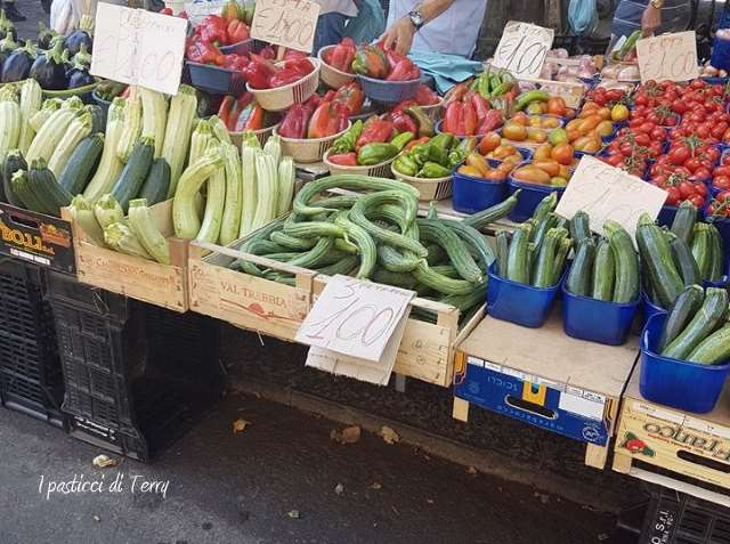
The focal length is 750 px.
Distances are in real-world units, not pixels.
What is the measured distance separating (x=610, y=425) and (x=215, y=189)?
1.67 m

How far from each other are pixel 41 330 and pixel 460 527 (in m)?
2.03

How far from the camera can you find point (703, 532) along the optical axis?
219 cm

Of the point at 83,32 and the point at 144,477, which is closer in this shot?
the point at 144,477

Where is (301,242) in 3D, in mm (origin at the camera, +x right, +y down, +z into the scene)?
(-222, -104, 2637)

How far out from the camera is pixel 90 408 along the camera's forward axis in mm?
3369

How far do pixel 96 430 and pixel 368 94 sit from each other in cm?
214

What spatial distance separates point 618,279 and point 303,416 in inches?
79.4

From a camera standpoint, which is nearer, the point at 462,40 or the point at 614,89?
the point at 614,89

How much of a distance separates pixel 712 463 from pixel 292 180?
1.84 metres

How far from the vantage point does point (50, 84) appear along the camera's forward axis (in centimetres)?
410

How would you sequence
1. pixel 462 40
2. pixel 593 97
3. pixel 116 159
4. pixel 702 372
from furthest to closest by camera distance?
pixel 462 40
pixel 593 97
pixel 116 159
pixel 702 372

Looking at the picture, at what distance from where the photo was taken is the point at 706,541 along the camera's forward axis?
7.20 feet

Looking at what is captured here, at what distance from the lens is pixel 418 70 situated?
399cm

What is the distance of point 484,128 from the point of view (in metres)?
3.70

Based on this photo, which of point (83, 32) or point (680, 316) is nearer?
point (680, 316)

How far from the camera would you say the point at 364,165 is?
331cm

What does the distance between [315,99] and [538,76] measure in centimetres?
175

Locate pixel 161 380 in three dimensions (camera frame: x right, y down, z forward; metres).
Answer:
(-0.99, 0.53, 3.66)

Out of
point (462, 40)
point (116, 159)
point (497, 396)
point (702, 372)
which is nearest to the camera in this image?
point (702, 372)

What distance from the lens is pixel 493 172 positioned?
3.03 meters

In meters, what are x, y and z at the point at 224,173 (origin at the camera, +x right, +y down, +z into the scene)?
(-0.54, -0.38, 2.90)

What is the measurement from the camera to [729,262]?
2574 millimetres
